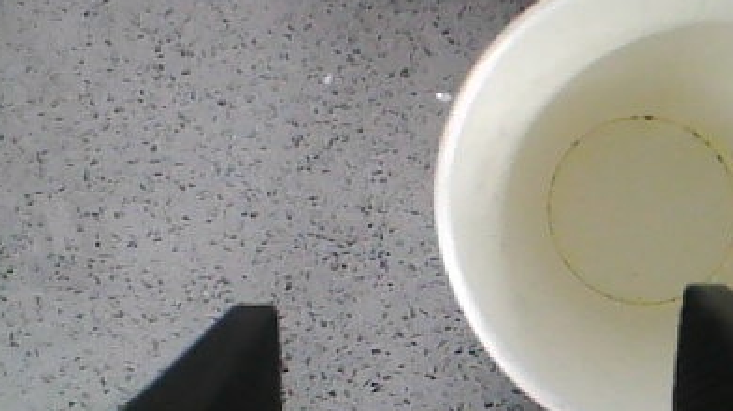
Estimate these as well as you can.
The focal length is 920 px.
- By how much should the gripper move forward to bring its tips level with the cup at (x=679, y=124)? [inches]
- 6.6 in
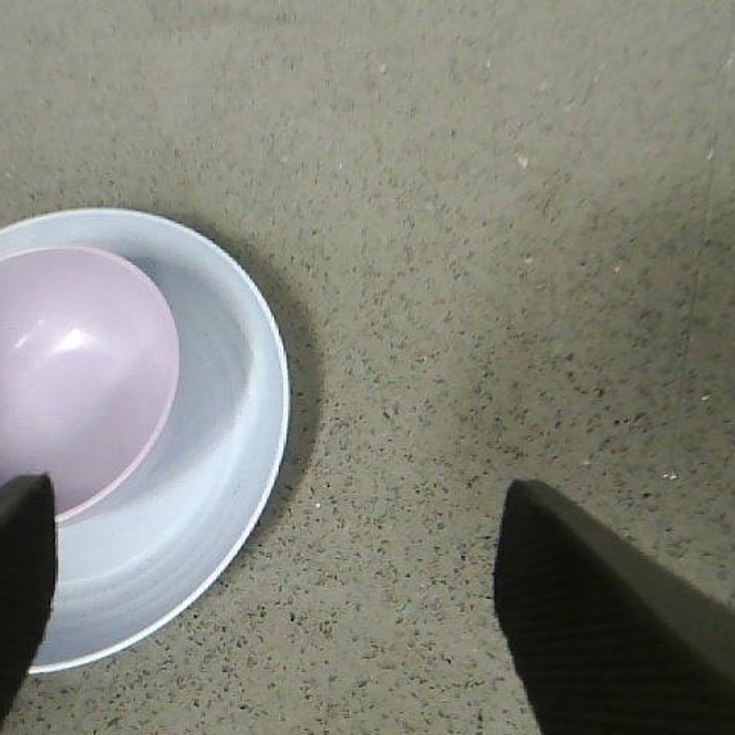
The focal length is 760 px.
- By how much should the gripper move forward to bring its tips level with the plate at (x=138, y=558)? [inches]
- 7.2 in
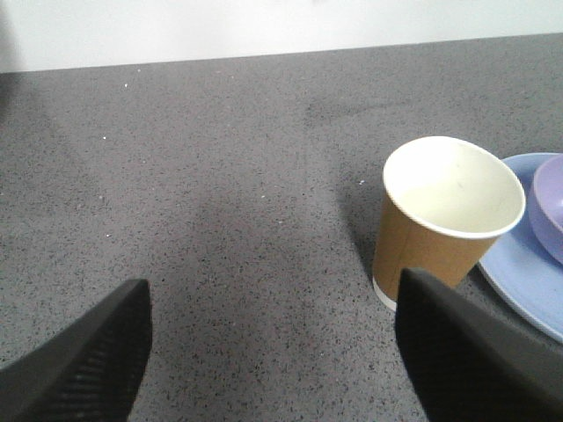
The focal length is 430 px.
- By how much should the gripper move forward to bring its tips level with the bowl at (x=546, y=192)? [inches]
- 10.9 in
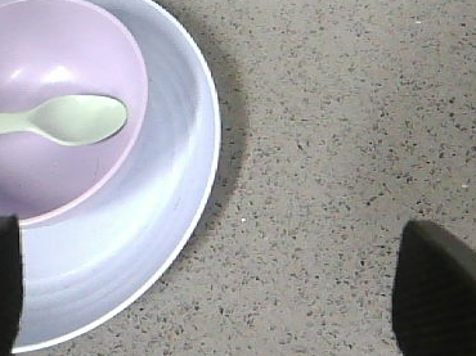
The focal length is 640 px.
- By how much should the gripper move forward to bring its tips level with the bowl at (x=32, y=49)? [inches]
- 11.3 in
